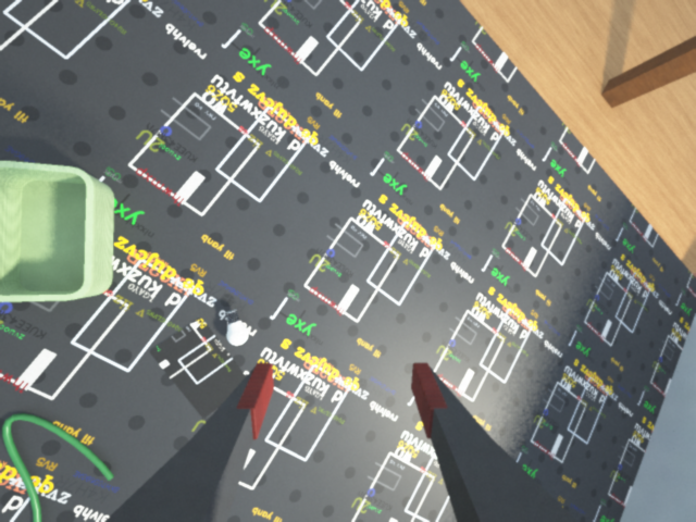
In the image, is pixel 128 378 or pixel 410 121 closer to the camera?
pixel 128 378

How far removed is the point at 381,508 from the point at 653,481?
0.489 metres

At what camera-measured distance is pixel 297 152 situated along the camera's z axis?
0.335 metres

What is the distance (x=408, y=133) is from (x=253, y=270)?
255 mm

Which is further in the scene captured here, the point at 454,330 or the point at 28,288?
the point at 454,330

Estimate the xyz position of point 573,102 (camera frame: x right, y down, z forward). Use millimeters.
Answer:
(1178, -826, 1565)

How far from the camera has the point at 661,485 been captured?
486mm

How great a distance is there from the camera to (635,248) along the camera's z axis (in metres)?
0.525

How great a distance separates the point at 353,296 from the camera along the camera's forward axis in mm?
354

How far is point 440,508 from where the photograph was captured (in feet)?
1.271

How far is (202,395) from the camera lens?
29.9 centimetres

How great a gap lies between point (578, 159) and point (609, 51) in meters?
1.890

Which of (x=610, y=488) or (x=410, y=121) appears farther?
(x=610, y=488)

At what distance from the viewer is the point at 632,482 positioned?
511mm

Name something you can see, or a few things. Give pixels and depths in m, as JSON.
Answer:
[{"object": "bulb", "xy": [235, 328], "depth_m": 0.294}, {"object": "tray", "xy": [53, 233], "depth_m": 0.262}, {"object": "card", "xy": [199, 367], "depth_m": 0.299}]

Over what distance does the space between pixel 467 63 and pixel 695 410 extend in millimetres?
679

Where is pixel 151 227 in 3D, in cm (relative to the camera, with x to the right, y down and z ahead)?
(-18.9, -3.2, 28.8)

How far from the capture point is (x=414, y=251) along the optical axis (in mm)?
382
